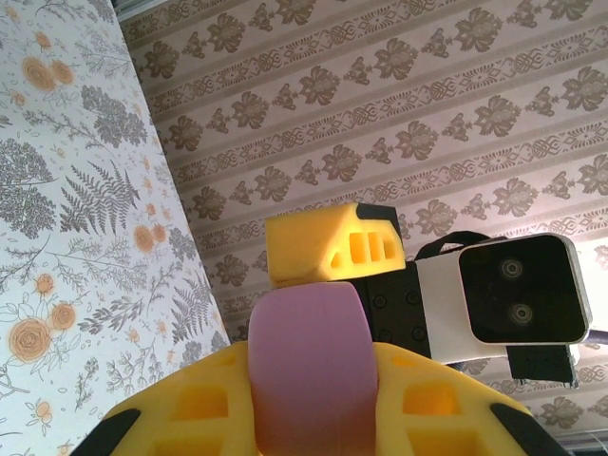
Operator: The spot at pixel (464, 334) — depth? I need it in inches. Digits only.
Robot: 6.4
Operator: How far do you reckon the spot at pixel (224, 100) is from the spot at pixel (463, 414)? I need it in inches. Digits only.
Robot: 27.6
Operator: Determine the distance from the spot at pixel (47, 66) to the spot at pixel (361, 439). I need it in inches. Digits only.
Robot: 22.1
Operator: What depth would a depth sensor at the camera report for the spot at pixel (224, 100)? I need it in inches. Digits only.
Robot: 26.9
Operator: How far does the spot at pixel (47, 66) lie from the point of view of this shot? I need it in inches. Digits only.
Robot: 17.8
Operator: Need depth of the spot at pixel (541, 194) from the camera. I need it in inches. Digits only.
Robot: 24.6
Operator: What distance separates the spot at pixel (20, 396) from the camera? I need it in inches. Digits only.
Robot: 12.8
